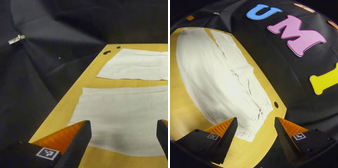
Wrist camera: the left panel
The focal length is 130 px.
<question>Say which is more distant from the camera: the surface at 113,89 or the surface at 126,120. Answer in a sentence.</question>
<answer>The more distant is the surface at 113,89.</answer>
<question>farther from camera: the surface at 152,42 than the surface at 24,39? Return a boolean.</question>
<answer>False</answer>
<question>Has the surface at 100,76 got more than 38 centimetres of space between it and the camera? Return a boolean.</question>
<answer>True</answer>
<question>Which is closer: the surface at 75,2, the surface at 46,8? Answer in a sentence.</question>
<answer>I'd say the surface at 75,2.</answer>
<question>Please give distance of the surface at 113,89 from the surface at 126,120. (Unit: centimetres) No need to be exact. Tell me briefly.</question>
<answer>Best guess: 15 centimetres.</answer>
